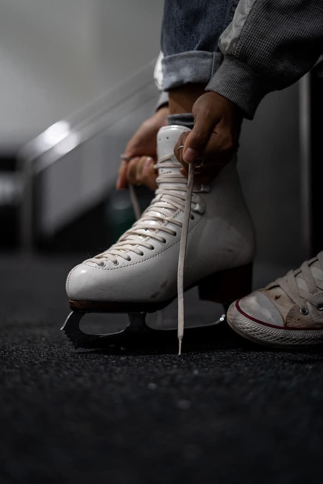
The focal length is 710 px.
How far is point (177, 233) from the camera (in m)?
0.957
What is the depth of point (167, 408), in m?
0.705
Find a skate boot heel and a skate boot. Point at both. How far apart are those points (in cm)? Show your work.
Skate boot heel: at (227, 285), depth ≈ 102.9 cm
Skate boot: at (160, 251), depth ≈ 94.3 cm
Offset across the image ≈ 10.8 cm
Depth offset = 102.9 − 94.3 = 8.6 cm
Distance = √(offset across the image² + depth offset²) = √(10.8² + 8.6²) = 13.8 cm
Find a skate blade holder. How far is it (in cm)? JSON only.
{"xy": [128, 333], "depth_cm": 98.5}
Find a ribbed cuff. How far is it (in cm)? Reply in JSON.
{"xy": [239, 85], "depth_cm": 91.8}
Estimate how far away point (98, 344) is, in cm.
95.7
